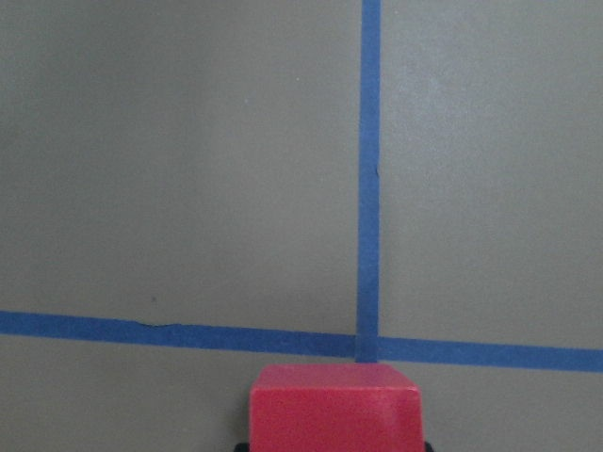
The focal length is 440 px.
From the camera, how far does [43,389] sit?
190mm

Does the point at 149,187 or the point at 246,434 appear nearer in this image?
the point at 246,434

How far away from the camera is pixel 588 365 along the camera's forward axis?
7.78 inches

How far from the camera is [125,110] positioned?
0.715 feet

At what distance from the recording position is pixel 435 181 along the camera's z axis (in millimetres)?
214

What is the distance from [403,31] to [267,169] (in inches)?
4.12

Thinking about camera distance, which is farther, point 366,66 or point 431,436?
point 366,66

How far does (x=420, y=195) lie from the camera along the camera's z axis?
0.697 feet

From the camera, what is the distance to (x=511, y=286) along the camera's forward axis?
0.670 feet

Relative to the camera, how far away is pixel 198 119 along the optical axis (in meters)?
0.22

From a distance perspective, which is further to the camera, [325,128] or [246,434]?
[325,128]

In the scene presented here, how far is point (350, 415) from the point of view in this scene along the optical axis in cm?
13.7

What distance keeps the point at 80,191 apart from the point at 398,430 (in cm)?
17.4

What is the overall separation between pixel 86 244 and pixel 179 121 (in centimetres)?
7.4

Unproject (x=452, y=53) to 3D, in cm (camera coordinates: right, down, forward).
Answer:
(7.9, -9.2, 22.9)

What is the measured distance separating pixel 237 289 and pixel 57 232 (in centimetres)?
8.9

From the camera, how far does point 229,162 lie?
21.4cm

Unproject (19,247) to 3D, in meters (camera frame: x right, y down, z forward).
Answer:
(-0.131, 0.009, 0.203)

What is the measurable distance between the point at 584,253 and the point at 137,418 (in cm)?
21.9

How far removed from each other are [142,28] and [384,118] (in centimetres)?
13.4

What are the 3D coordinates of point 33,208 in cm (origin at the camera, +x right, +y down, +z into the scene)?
(-12.7, -0.9, 20.7)
